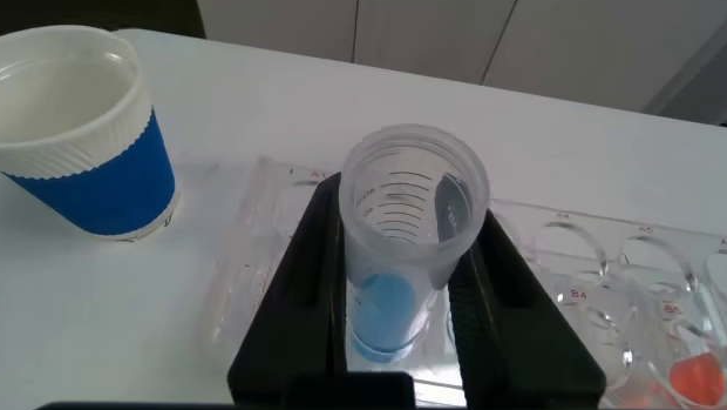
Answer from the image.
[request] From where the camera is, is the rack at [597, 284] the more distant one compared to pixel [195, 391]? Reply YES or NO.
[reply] YES
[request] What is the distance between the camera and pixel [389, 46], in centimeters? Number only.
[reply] 109.5
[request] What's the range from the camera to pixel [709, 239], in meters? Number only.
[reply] 0.250
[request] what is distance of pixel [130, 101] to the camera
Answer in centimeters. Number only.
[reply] 15.3
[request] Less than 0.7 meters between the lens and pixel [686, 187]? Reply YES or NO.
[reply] YES
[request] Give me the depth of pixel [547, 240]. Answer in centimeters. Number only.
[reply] 23.6
